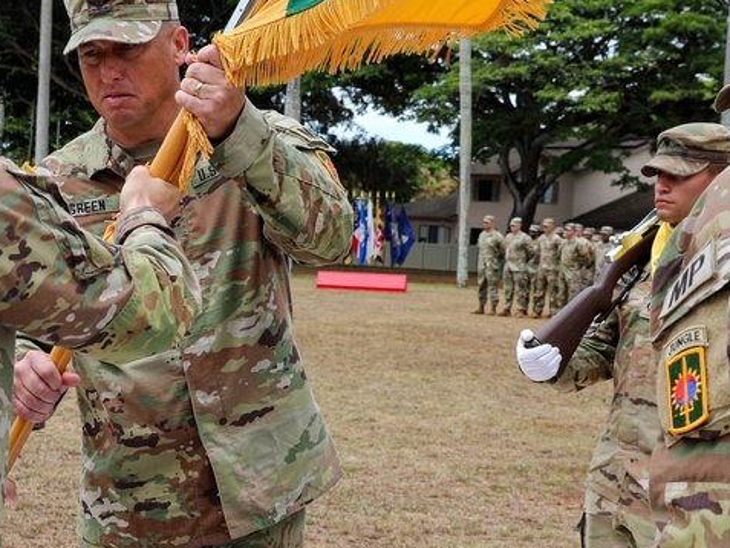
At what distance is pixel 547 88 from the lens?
119ft

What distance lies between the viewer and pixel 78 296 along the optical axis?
2.23 metres

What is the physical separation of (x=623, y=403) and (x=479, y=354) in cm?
1270

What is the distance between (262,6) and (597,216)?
46404 mm

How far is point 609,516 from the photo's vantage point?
12.6 ft

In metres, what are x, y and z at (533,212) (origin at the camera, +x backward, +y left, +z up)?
(-42.02, -5.92, 2.16)

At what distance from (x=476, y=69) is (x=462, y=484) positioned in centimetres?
3038

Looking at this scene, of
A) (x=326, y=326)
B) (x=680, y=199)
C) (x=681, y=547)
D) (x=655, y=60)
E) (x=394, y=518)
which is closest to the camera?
(x=681, y=547)

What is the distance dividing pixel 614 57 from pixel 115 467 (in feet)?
113

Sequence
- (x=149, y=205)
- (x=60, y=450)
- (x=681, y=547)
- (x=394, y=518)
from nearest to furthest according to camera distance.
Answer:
1. (x=681, y=547)
2. (x=149, y=205)
3. (x=394, y=518)
4. (x=60, y=450)

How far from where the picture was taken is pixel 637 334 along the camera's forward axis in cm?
395

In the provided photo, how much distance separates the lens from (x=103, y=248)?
2.31 m

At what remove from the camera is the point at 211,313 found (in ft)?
10.1

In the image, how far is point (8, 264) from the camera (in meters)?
2.16

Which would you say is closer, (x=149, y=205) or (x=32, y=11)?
(x=149, y=205)

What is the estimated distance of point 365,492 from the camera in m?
8.12

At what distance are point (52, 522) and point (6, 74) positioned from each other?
32960 millimetres

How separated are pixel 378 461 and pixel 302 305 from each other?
47.2 feet

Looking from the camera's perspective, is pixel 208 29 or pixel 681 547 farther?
pixel 208 29

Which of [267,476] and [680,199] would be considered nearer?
[267,476]

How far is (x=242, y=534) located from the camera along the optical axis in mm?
2952

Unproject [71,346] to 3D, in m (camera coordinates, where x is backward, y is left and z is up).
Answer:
(-2.34, 0.58, -0.14)

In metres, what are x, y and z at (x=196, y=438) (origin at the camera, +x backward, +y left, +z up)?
(-3.01, 0.43, -0.42)
